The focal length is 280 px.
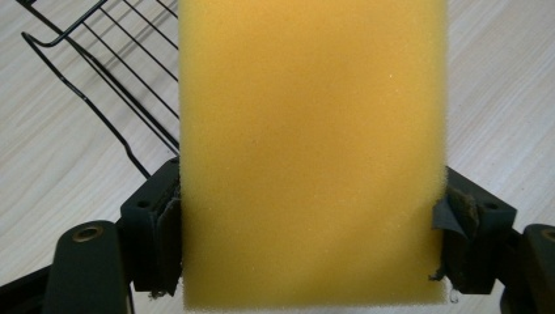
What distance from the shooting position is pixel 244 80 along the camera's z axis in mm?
71

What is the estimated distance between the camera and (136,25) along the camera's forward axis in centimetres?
25.9

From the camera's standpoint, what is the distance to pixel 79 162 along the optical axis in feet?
0.76

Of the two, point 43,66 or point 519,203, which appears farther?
point 43,66

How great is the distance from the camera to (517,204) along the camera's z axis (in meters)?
0.19

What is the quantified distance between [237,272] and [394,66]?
2.60 inches

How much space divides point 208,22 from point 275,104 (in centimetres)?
2.6

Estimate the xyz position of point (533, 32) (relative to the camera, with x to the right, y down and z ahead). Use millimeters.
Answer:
(199, -97, 219)

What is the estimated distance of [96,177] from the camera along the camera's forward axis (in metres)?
0.23

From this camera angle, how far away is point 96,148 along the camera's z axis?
232 mm

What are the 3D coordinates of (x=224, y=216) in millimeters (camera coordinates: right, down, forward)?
(-13, 15, 72)

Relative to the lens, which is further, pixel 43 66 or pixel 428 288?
pixel 43 66

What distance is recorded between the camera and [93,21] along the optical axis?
0.27 m

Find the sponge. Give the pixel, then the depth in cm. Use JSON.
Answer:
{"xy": [313, 151], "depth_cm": 7.2}

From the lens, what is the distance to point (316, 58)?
0.07 m

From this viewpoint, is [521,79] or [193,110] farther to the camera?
[521,79]

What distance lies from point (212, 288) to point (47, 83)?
279 millimetres

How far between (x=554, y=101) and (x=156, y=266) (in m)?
0.28
